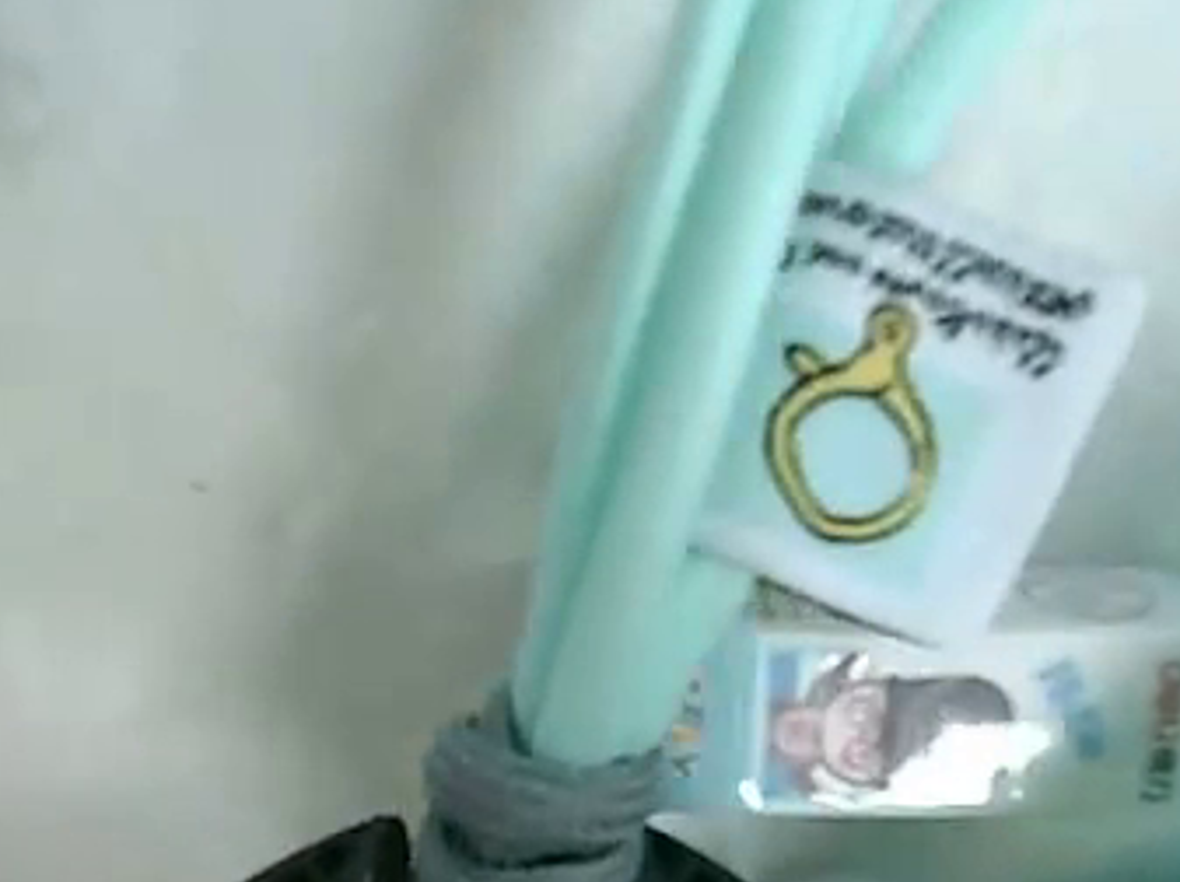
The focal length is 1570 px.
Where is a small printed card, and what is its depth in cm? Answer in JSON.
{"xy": [943, 355], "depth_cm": 11.2}
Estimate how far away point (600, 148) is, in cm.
12.6
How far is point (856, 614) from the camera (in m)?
0.118
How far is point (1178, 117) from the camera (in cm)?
12.6
